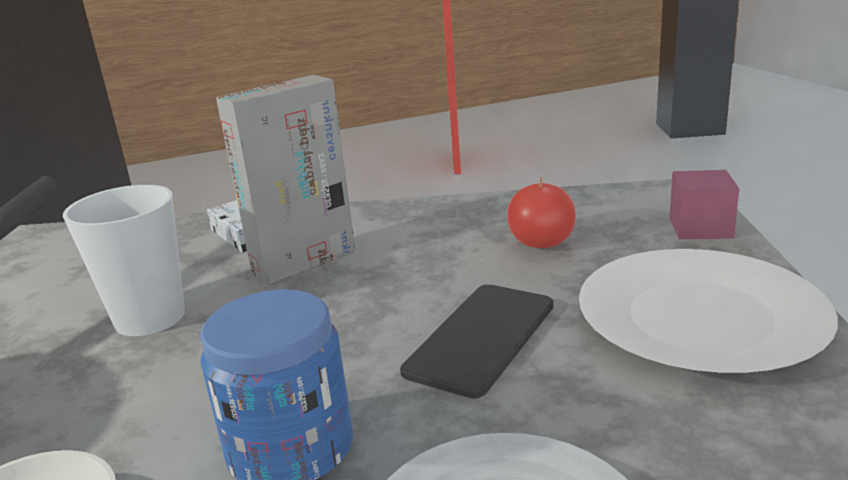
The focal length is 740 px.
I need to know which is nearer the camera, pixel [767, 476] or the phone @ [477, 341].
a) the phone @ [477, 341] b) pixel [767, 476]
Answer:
b
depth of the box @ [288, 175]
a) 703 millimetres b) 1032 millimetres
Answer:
a
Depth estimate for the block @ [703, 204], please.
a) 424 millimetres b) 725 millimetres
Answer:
b
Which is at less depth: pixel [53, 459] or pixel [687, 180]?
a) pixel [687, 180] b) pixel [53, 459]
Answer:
b
